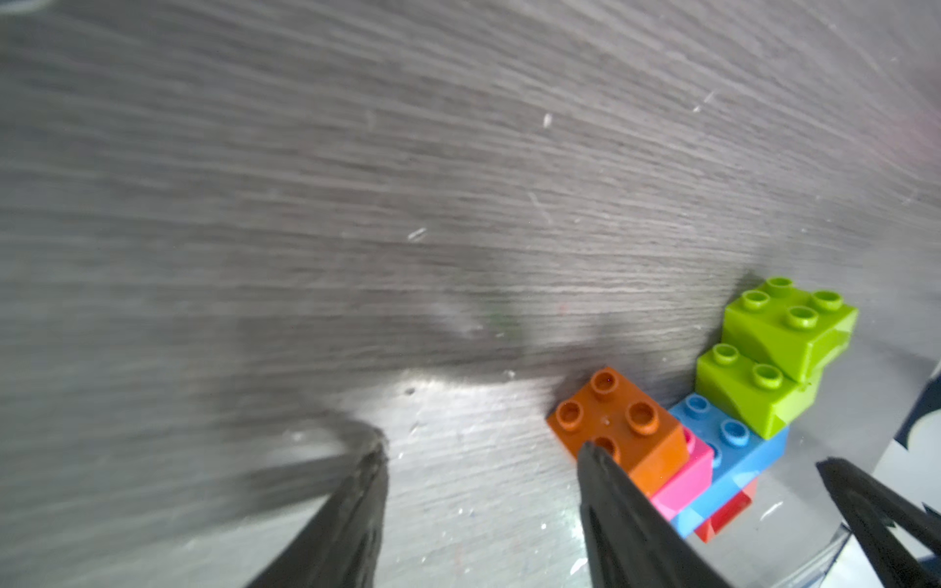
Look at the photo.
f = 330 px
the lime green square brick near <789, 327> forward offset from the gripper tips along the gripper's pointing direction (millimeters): 42
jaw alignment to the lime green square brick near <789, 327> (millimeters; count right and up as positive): 119, 18
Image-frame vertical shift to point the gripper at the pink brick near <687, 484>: down
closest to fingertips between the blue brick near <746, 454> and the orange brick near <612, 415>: orange brick
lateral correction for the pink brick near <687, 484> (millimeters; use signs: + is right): 68
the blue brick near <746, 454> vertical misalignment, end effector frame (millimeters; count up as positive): -22
